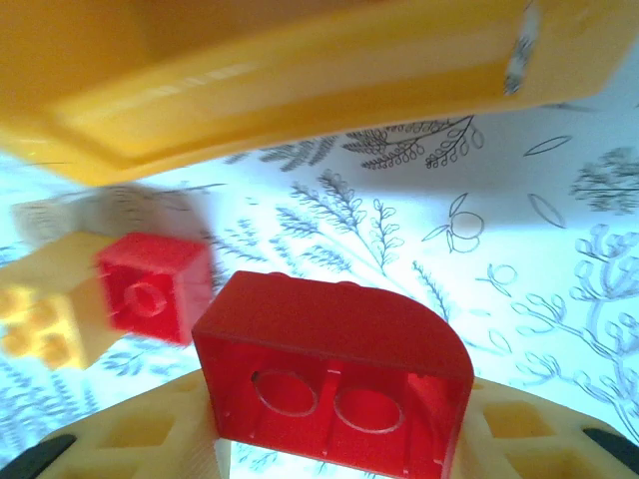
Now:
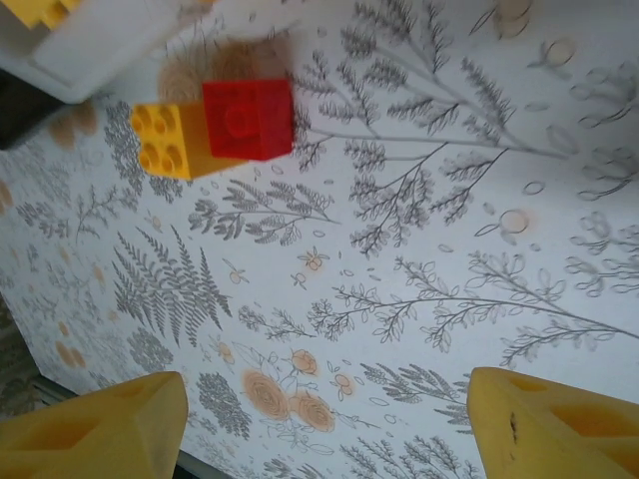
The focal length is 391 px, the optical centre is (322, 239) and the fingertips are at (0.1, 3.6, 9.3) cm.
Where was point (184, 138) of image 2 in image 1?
[75, 326]
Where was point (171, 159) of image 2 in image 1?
[56, 349]
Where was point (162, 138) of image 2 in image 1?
[40, 325]
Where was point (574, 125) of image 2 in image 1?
[512, 331]
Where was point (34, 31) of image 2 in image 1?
out of view
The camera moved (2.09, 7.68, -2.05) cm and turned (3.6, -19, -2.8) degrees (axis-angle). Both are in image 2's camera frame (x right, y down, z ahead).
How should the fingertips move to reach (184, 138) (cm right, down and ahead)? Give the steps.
Match in image 1: (75, 326)
Lens distortion: small
Corrected for the turn = (75, 326) rotated by (-3.6, 19, 2.8) degrees = (224, 331)
Disparity in y = 331 - 138 = 193 px
Pixels from centre = 331 - 239 = 92 px
Depth = (focal length × move down - pixels from centre × move ahead) / disparity = (391 × 7.68 - 92 × (-2.05)) / 193 = (3002.88 - (-188.6)) / 193 = 3191.48 / 193 = 16.5 cm
Right of the camera = (x - centre x) × depth / focal length = (184 - 322) × 16.5 / 391 = -5.8 cm
Down from the camera = (y - centre y) × depth / focal length = (138 - 239) × 16.5 / 391 = -4.3 cm
Offset = (right, down, depth) - fingertips = (-5.8, -4.3, 16.5) - (0.1, 3.6, 9.3) = (-5.9, -7.9, 7.2) cm
Is that point where the fingertips would close? no
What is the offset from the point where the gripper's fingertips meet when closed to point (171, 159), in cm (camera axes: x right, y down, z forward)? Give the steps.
Match in image 1: (56, 349)
Lens distortion: small
Corrected for the turn = (56, 349) rotated by (-3.6, 19, 2.8) degrees = (208, 349)
Disparity in y = 349 - 159 = 190 px
Pixels from centre = 349 - 239 = 110 px
Depth = (focal length × move down - pixels from centre × move ahead) / disparity = (391 × 7.68 - 110 × (-2.05)) / 190 = (3002.88 - (-225.5)) / 190 = 3228.38 / 190 = 17.0 cm
Right of the camera = (x - centre x) × depth / focal length = (171 - 322) × 17.0 / 391 = -6.6 cm
Down from the camera = (y - centre y) × depth / focal length = (159 - 239) × 17.0 / 391 = -3.5 cm
Offset = (right, down, depth) - fingertips = (-6.6, -3.5, 17.0) - (0.1, 3.6, 9.3) = (-6.7, -7.1, 7.7) cm
Is that point where the fingertips would close? no
